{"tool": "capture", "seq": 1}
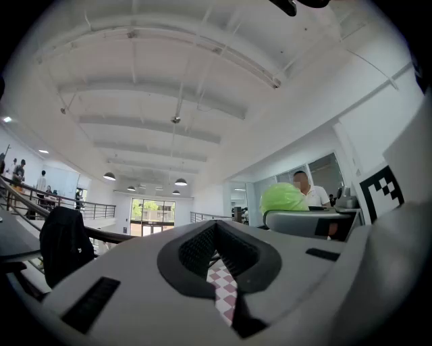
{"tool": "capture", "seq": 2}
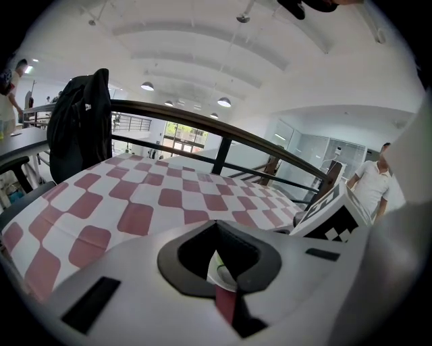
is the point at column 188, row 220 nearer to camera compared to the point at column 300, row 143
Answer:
yes
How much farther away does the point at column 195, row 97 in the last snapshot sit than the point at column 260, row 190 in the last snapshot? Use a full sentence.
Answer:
How much farther the point at column 195, row 97 in the last snapshot is than the point at column 260, row 190 in the last snapshot from the camera: 4.63 m.
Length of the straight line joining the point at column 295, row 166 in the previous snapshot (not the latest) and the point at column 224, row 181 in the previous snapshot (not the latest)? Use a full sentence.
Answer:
The point at column 224, row 181 in the previous snapshot (not the latest) lies at a distance from the point at column 295, row 166 in the previous snapshot (not the latest) of about 2.66 m.
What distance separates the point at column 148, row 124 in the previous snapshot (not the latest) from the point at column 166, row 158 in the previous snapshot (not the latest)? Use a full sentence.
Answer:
Measured in 3D, the distance from the point at column 148, row 124 in the previous snapshot (not the latest) to the point at column 166, row 158 in the previous snapshot (not the latest) is 1.85 m.
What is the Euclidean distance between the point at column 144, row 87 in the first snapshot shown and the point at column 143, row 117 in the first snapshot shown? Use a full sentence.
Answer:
The straight-line distance between the point at column 144, row 87 in the first snapshot shown and the point at column 143, row 117 in the first snapshot shown is 1.17 m.
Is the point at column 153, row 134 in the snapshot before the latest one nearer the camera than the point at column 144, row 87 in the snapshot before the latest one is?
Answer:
no
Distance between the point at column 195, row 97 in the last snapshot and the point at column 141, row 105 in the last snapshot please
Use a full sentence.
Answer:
The vector from the point at column 195, row 97 in the last snapshot to the point at column 141, row 105 in the last snapshot has a length of 6.33 m.
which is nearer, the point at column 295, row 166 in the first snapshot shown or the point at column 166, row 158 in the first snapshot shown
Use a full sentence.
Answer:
Looking at the point at column 295, row 166 in the first snapshot shown and the point at column 166, row 158 in the first snapshot shown, what sits nearer the lens is the point at column 295, row 166 in the first snapshot shown.
